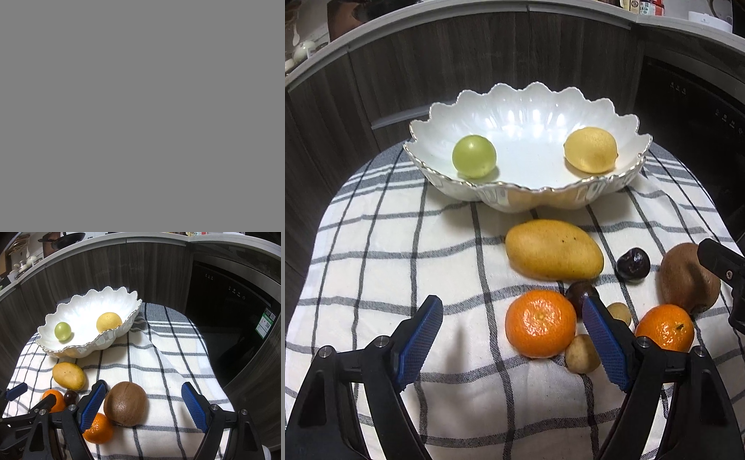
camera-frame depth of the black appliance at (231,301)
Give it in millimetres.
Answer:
About 311 millimetres
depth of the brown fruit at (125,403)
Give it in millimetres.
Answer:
About 119 millimetres
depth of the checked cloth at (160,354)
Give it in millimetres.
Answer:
About 218 millimetres
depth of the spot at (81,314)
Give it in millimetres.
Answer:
About 337 millimetres
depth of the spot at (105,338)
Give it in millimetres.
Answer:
About 179 millimetres
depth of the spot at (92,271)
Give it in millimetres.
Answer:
About 573 millimetres
